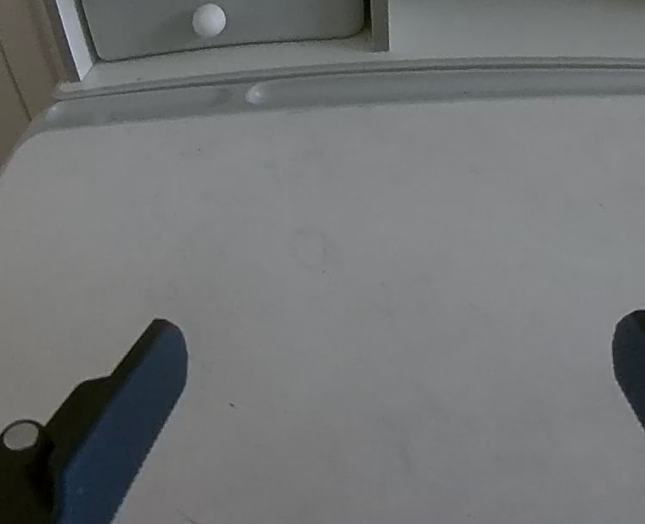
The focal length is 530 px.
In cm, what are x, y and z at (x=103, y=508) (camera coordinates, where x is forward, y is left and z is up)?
(7.6, 3.7, -4.1)

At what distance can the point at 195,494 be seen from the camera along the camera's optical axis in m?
0.18

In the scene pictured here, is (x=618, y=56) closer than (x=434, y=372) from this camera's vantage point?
No

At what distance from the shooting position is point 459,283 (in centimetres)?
23.0

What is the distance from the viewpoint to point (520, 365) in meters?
0.20

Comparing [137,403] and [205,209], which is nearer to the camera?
[137,403]

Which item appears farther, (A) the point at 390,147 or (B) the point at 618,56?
(B) the point at 618,56

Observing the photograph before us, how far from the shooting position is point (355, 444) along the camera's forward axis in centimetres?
18.9

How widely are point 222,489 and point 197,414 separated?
0.109 ft

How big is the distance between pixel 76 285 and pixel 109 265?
0.070 ft

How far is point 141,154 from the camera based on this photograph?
31.2 cm

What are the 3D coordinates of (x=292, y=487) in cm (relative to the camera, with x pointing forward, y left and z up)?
(18.1, 1.3, -8.3)

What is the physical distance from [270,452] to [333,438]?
0.95 inches

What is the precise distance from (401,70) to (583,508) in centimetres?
29.4

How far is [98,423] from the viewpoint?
0.08m

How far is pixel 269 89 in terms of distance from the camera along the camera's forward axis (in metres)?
0.35

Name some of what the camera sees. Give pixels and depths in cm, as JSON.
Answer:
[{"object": "desk", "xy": [400, 232], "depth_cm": 25.2}]

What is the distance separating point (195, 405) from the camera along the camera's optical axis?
206 millimetres
